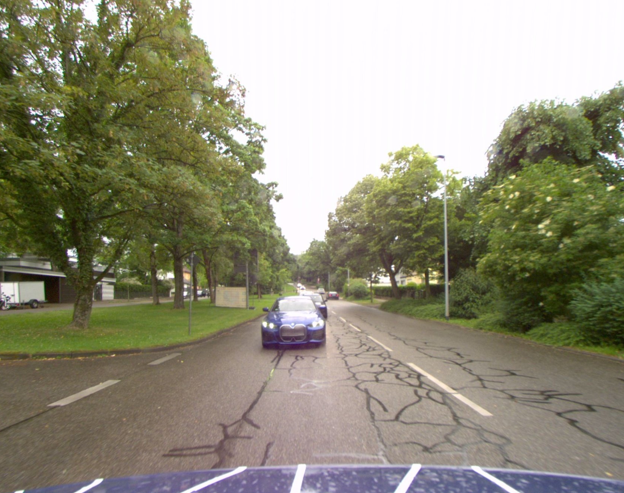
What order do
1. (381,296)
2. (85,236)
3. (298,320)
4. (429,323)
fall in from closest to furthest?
(298,320), (85,236), (429,323), (381,296)

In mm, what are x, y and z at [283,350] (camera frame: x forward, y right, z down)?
(9381, -772, 2993)

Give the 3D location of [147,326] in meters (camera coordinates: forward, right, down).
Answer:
(14.79, -7.37, 3.59)

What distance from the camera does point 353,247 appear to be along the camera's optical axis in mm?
27842

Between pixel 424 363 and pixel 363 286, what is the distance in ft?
130

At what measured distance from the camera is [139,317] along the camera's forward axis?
18.1 metres

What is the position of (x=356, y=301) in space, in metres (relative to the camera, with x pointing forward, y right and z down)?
(43.03, 5.88, 7.07)

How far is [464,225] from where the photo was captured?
21.8 metres

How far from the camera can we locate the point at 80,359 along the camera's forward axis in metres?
7.79

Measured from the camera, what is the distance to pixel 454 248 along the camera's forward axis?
26.4 m

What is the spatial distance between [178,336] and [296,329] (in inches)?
227

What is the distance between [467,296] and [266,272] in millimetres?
28352

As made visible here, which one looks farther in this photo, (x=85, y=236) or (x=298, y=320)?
(x=85, y=236)

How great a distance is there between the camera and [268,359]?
8.23 m

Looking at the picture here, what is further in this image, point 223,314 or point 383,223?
point 383,223

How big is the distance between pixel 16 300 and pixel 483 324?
30336mm

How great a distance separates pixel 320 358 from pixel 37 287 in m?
27.8

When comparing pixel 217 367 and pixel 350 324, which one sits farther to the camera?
pixel 350 324

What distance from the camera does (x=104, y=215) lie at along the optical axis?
12837 millimetres

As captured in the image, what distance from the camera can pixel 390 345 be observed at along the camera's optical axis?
9.75m

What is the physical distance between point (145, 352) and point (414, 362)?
7082 mm

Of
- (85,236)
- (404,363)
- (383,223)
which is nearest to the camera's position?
(404,363)

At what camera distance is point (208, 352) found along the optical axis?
953cm
